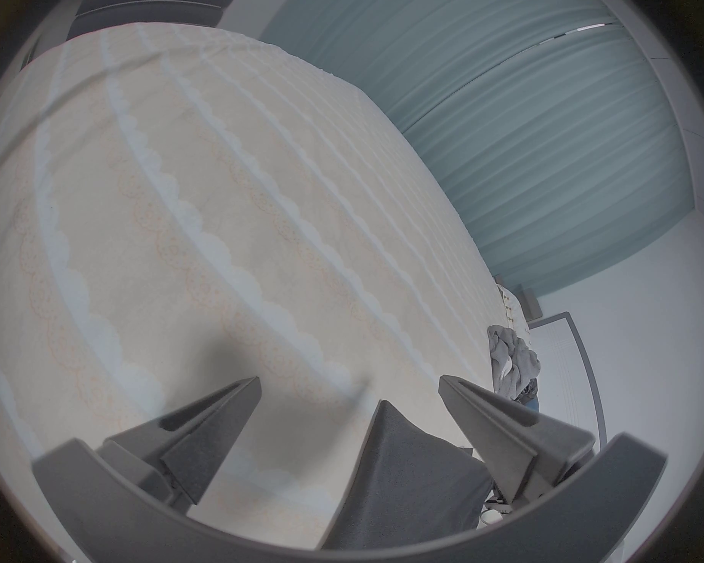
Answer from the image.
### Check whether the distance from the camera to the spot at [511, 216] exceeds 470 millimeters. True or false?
True.

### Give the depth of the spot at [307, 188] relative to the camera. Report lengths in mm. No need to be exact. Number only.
182

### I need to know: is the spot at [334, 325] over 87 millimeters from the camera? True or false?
True.

